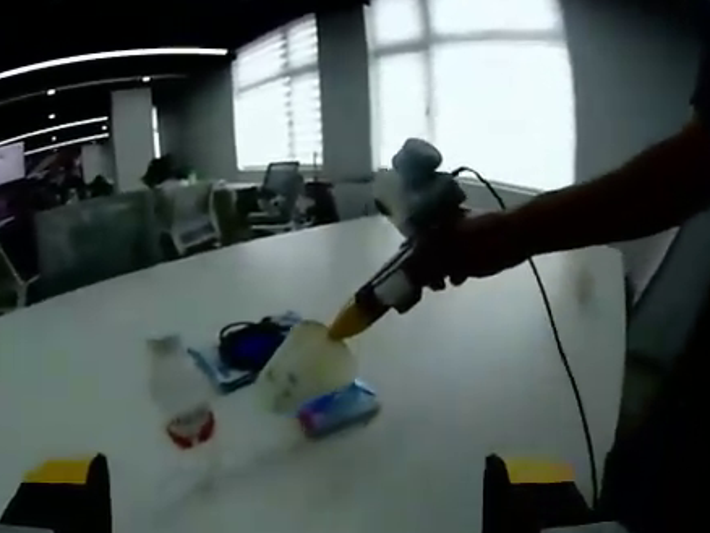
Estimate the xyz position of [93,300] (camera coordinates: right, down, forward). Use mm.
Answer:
(-693, 76, 723)

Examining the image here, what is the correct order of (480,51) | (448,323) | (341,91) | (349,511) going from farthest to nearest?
(341,91) → (480,51) → (448,323) → (349,511)

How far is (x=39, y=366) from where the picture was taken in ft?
1.450

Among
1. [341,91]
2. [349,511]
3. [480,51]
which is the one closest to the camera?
[349,511]

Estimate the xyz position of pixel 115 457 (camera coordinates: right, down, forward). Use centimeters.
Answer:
(-28.8, 23.0, 29.6)

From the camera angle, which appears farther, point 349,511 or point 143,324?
point 143,324

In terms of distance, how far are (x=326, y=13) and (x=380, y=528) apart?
3.550 metres

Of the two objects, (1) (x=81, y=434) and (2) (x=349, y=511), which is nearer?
(2) (x=349, y=511)

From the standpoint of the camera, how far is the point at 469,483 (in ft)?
0.959

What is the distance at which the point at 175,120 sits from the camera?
4.981 m

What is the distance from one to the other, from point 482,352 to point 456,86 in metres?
2.269

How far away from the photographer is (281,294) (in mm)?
725

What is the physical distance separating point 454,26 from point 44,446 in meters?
2.882

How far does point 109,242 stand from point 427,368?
108.7 cm

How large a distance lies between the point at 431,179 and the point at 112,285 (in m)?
0.934

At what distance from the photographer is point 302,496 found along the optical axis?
0.284 m

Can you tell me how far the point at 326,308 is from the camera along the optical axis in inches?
25.85

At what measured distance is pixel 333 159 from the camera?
3145 millimetres

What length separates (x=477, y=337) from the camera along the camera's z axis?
55.0cm

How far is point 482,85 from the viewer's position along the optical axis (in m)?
2.037

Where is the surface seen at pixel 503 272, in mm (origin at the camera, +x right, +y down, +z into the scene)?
(374, 10, 812)

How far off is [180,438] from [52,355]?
50.1 cm

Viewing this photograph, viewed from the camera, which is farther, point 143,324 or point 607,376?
point 143,324
